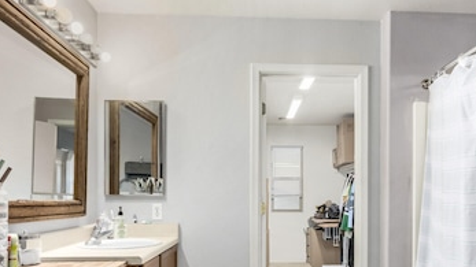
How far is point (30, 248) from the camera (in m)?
1.917
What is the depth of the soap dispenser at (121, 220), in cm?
284.3
